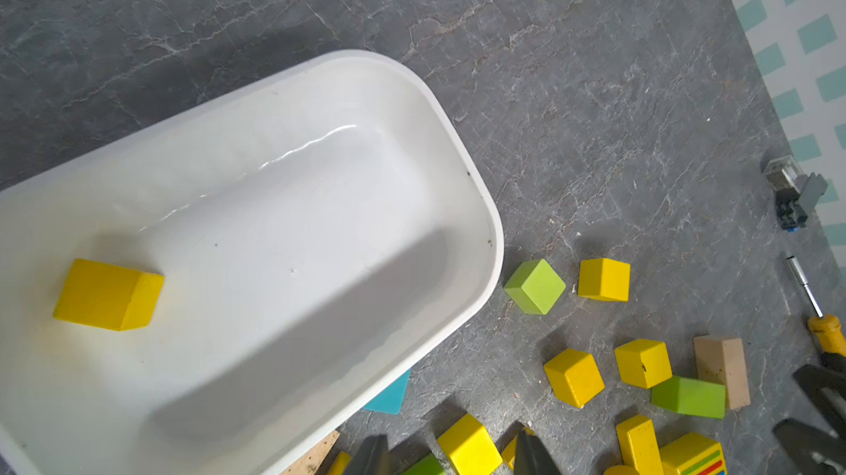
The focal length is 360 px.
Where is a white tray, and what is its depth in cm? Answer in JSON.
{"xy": [303, 201], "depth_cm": 24.6}
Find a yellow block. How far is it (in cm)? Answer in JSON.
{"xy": [108, 294], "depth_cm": 18.4}
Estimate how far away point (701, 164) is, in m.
0.39
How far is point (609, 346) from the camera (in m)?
0.33
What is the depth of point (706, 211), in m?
0.39
